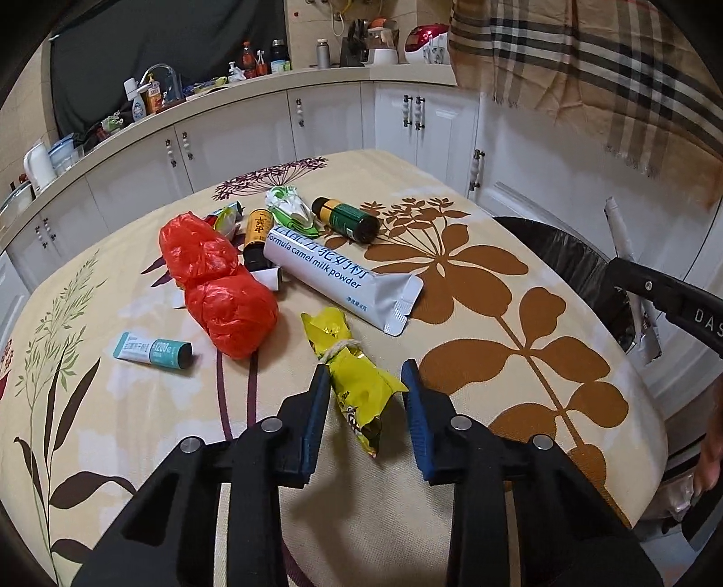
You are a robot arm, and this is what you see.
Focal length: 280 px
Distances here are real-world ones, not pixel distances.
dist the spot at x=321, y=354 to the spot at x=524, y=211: 62.1 centimetres.
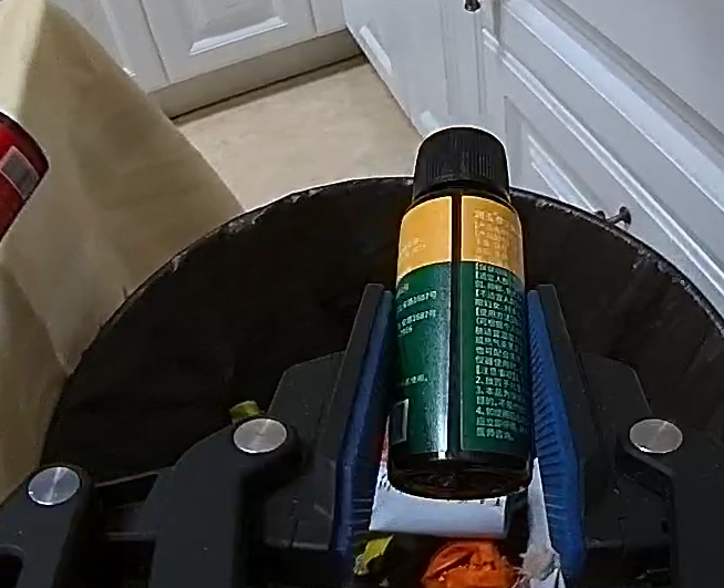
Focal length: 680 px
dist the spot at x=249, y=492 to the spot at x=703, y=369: 21.1 centimetres.
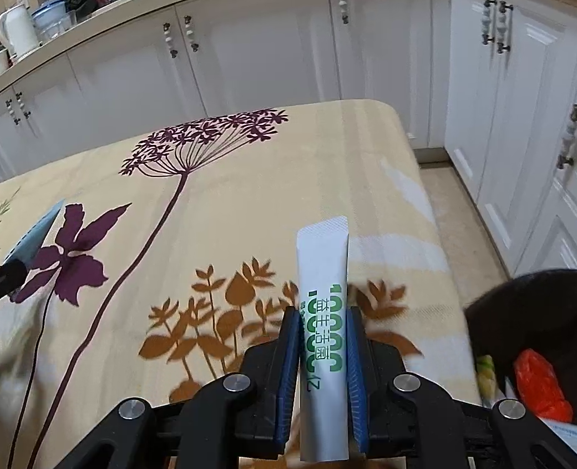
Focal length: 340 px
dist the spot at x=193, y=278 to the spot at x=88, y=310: 7.8 centimetres.
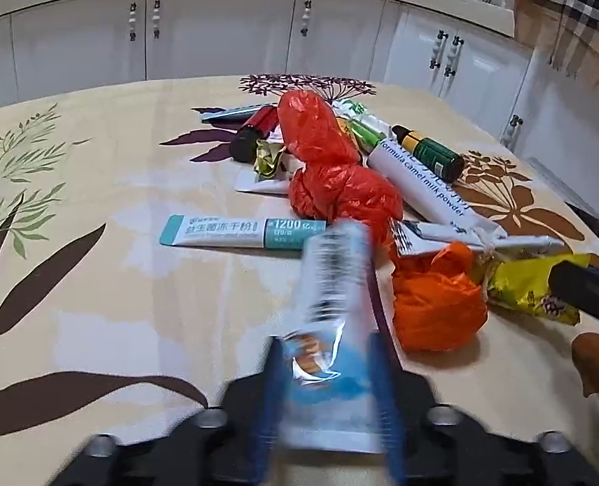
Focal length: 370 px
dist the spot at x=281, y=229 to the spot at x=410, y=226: 6.4 centimetres.
